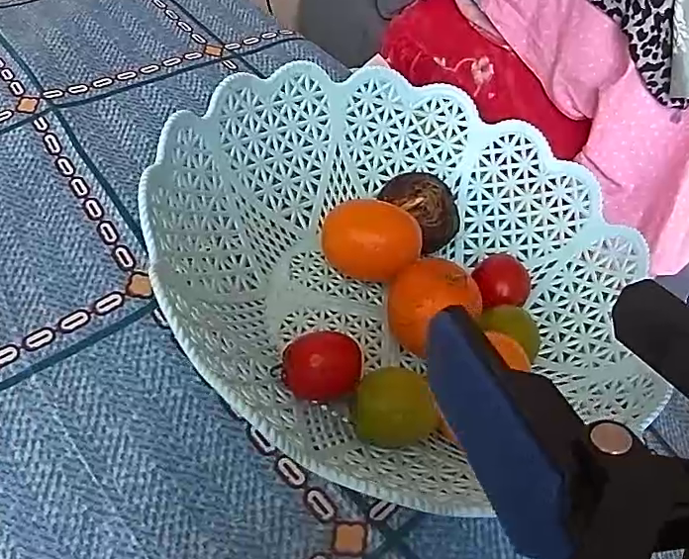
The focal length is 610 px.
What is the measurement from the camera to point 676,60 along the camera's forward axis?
965mm

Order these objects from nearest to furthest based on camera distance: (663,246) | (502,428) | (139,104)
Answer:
(502,428) → (139,104) → (663,246)

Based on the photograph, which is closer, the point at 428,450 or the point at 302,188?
the point at 428,450

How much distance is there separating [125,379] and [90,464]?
37 mm

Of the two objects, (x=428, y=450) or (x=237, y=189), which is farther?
(x=237, y=189)

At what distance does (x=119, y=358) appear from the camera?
222 mm

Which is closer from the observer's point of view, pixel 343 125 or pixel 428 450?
pixel 428 450

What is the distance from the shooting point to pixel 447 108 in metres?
0.303

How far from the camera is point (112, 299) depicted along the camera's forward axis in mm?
236

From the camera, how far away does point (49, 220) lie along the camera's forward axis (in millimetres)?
251

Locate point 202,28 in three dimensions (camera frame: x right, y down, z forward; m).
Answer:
(-0.092, -0.168, 0.376)

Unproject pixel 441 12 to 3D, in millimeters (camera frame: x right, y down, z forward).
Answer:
(256, -621, 1359)

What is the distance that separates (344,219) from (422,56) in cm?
123.9

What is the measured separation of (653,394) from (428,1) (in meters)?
1.374

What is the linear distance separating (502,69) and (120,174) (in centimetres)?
118.7

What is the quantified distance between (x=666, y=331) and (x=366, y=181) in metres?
0.183

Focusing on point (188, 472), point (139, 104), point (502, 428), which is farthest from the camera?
point (139, 104)

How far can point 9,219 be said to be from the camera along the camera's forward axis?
0.801 ft

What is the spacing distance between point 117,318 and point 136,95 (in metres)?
0.148

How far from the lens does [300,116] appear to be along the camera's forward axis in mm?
282

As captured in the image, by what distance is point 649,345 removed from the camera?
15.4cm

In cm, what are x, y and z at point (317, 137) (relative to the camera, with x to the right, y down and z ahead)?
(-1.3, -6.8, 28.9)

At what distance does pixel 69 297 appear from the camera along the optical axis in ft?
0.757
